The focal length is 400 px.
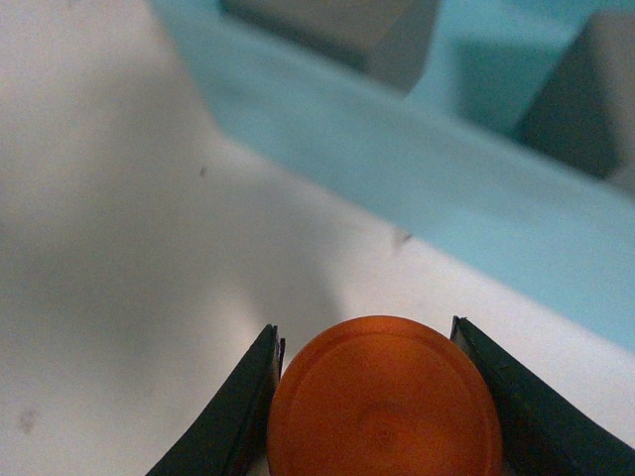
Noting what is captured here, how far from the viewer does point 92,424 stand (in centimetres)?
19.9

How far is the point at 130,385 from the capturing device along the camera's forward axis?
206 mm

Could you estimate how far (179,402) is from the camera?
0.202 m

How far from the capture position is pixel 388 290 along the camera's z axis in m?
0.224

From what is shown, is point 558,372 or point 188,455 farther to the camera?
point 558,372

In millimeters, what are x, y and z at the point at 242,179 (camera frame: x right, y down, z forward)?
(-49, -41, 257)

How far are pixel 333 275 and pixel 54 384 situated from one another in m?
0.162

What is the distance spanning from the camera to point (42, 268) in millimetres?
239

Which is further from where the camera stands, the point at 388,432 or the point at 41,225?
the point at 41,225

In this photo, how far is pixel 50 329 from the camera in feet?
0.728

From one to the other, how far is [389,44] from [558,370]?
0.192m

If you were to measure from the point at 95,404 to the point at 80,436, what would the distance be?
0.052 feet

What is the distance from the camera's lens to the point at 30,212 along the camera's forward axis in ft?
0.843

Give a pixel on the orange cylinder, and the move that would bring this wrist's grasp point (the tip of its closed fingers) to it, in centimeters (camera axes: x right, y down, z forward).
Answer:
(382, 416), offset (0.4, 1.0, -2.7)

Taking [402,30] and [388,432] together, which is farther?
[402,30]

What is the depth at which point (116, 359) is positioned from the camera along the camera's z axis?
0.213 meters

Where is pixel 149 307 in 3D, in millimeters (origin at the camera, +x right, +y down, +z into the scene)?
(-96, 37, 224)

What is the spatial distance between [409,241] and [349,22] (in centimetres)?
12.3
